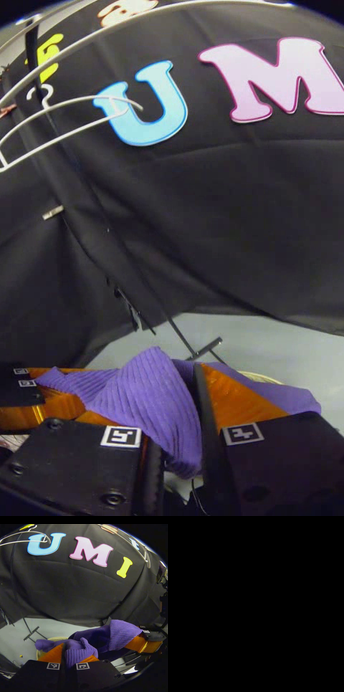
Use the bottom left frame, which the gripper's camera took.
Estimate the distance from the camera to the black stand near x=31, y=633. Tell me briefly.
782 mm, roughly.
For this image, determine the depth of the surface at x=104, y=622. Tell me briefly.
1458 mm.
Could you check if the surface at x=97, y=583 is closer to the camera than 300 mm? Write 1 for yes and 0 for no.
0
